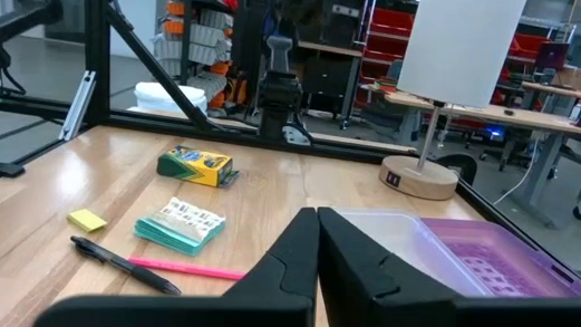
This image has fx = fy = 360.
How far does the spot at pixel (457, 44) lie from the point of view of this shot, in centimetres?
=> approximately 56.4cm
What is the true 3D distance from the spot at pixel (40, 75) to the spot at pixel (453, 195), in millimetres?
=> approximately 4550mm
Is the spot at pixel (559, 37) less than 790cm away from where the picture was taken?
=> yes
